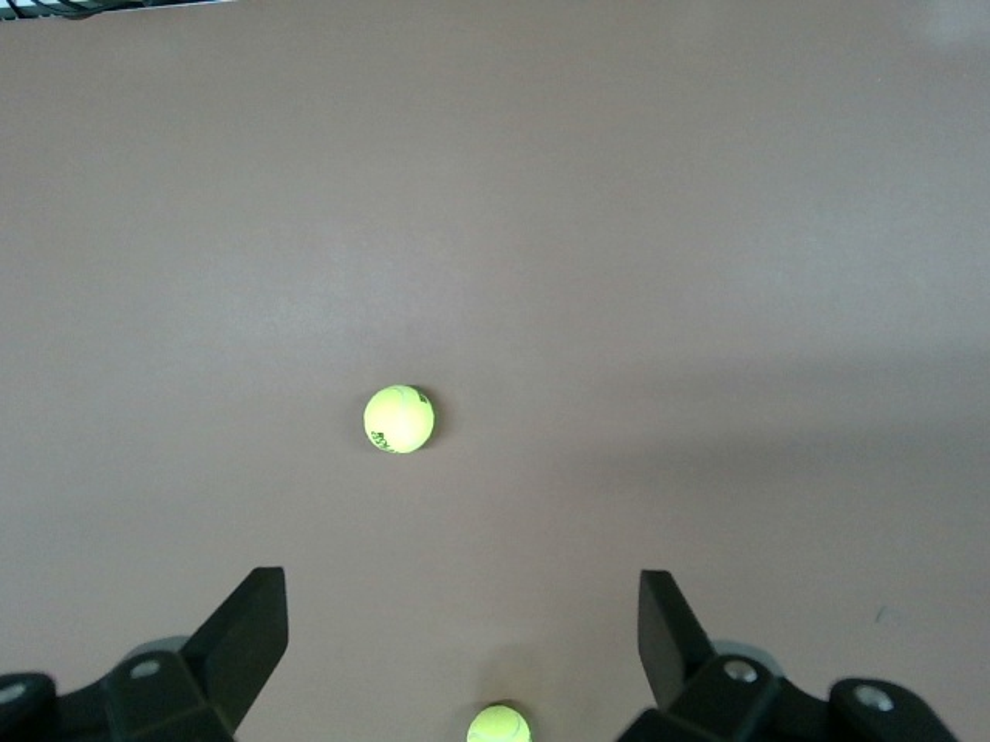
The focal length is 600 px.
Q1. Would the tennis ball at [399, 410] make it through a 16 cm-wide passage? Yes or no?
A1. yes

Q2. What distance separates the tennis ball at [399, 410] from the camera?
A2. around 57.8 cm

